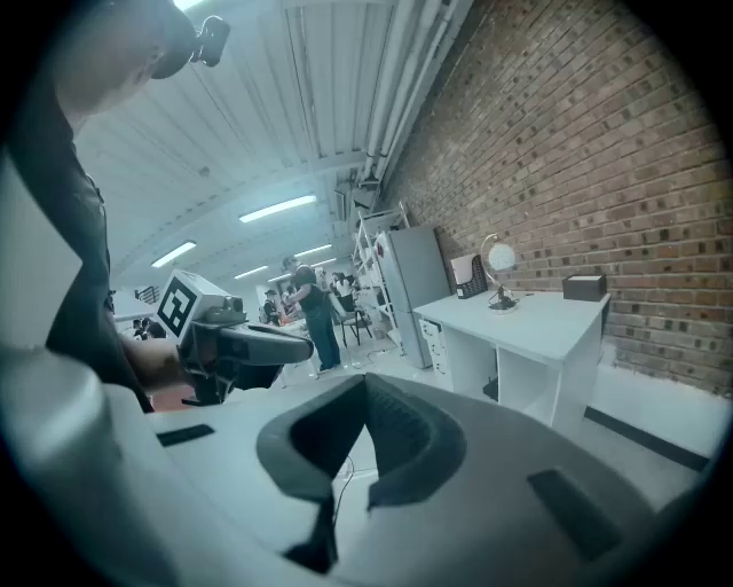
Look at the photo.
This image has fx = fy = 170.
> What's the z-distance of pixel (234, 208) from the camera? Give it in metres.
2.266 m
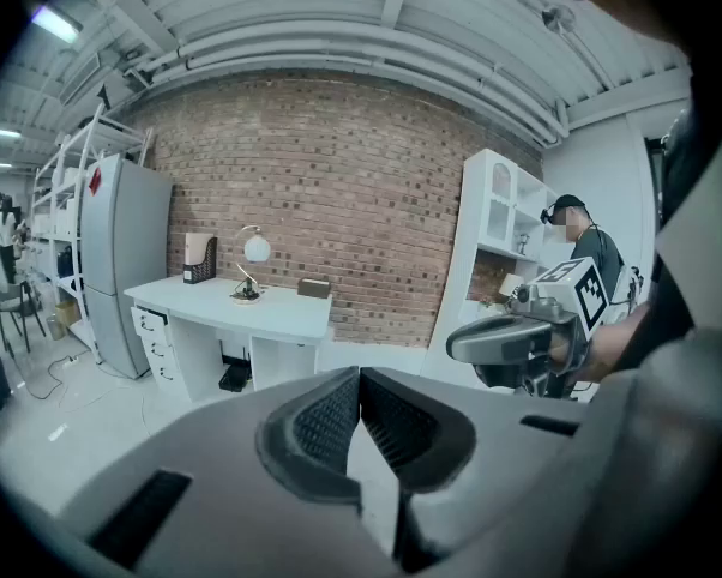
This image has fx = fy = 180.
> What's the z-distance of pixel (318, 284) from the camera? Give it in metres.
1.137 m
